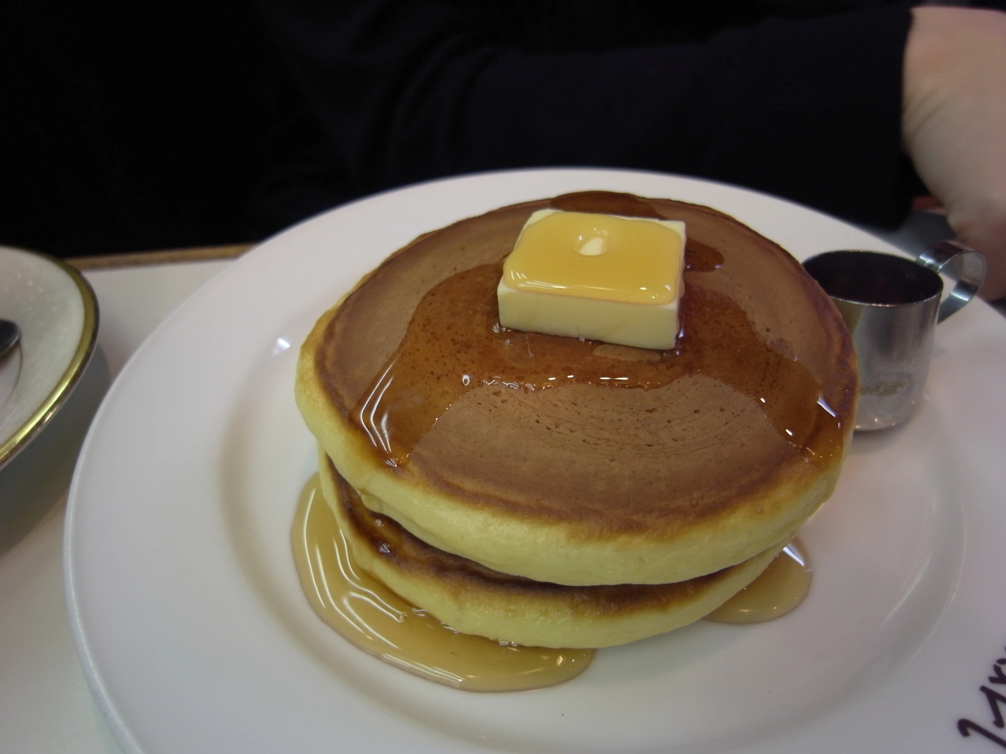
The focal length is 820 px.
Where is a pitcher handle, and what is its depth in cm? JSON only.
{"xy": [957, 271], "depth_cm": 24.5}
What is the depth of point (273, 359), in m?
0.254
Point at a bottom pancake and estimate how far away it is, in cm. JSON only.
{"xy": [523, 597], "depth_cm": 18.1}
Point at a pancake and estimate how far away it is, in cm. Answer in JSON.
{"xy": [585, 409], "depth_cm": 18.3}
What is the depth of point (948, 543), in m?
0.198
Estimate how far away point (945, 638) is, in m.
0.177
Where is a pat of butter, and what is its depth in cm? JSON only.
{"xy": [594, 277], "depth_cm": 19.1}
